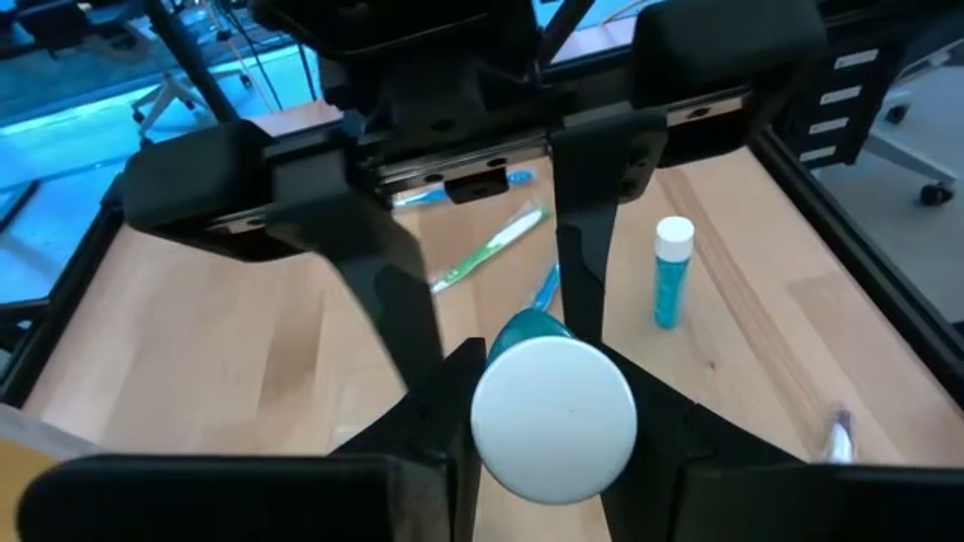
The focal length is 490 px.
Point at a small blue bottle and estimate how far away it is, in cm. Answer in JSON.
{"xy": [674, 228], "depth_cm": 30.5}
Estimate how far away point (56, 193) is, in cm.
258.0
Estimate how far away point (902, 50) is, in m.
0.549
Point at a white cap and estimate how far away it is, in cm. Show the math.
Location: (553, 405)
Edge pixels: (479, 383), (629, 458)
Apparent span = sqrt((629 - 479)^2 + (458 - 383)^2) = 168 px
Physical span ≈ 2.3 cm
Depth = focal length * physical span / apparent span = 490 * 2.3 / 168 = 6.7 cm
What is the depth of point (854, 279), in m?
0.363
